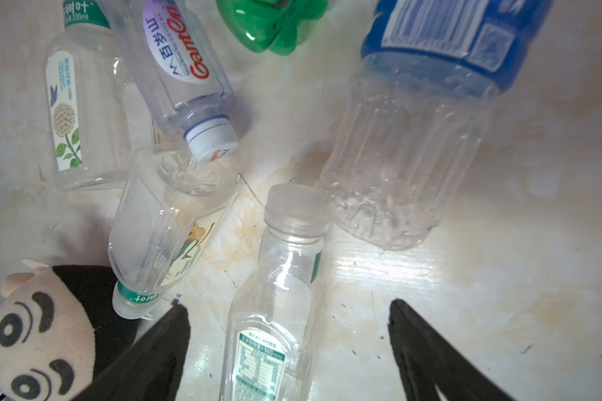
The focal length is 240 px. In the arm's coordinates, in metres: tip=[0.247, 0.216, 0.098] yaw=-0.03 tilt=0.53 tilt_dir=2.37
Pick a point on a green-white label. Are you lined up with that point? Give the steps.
Green-white label: pixel (260, 366)
Spot straight below the gripper: (318, 260)
Gap right in the image ≈ -0.029 m
Gap up in the image ≈ -0.057 m
Image right, in the arm's axes = (cos(yaw), sin(yaw)) = (cos(-0.03), sin(-0.03)) = (1.000, -0.030)
Image up, in the arm's axes = (-sin(yaw), cos(yaw)) = (0.030, 1.000)
Move = gap right × image right + gap up × image up = -0.029 × (1.000, -0.030) + (-0.057) × (0.030, 1.000) = (-0.031, -0.056) m
Goal = tip + move = (0.247, 0.216) + (-0.031, -0.056) = (0.216, 0.160) m
Length of the move = √((-0.031)² + (-0.056)²) = 0.064 m
Lined up (within 0.02 m)? 0.064 ≥ 0.02, so no
